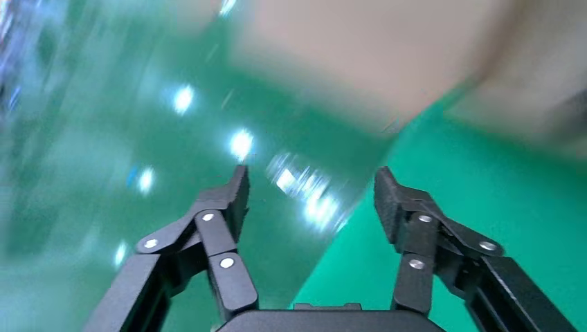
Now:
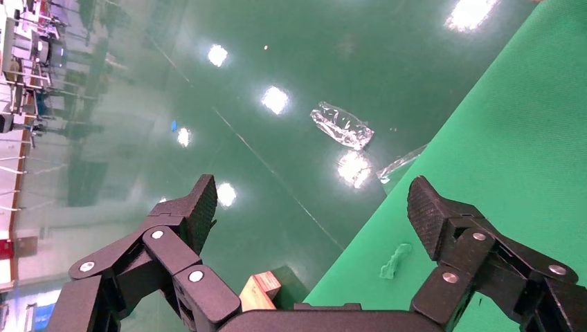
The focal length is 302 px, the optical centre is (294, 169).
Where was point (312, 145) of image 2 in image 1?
[269, 189]
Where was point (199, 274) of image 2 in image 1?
on the gripper
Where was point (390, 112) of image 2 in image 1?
[336, 160]
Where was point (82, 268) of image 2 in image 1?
on the gripper
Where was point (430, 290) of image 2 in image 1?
on the gripper
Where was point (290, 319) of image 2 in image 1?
on the gripper
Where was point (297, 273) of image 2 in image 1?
hidden
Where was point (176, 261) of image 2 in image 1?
on the gripper
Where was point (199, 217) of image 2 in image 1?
on the gripper
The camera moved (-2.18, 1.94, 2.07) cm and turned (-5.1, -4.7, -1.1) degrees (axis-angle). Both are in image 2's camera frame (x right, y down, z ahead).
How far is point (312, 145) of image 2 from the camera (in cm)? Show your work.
Match in image 1: (269, 189)
Lens distortion: small
Corrected for the turn = (269, 189) rotated by (5.1, 4.7, 1.1) degrees = (294, 162)
Disparity in x = 294 - 312 = -18 px
Pixels from centre = 294 - 294 = 0 px
Depth = (focal length × move right - pixels from centre × move ahead) / disparity = (302 × (-2.18) - 0 × 2.07) / (-18) = (-658.36 - 0) / (-18) = -658.36 / (-18) = 36.6 cm
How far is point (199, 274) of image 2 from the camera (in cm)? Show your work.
Match in image 1: it moves with the camera, so can't triangulate
Depth by eye ≈ 8.6 cm
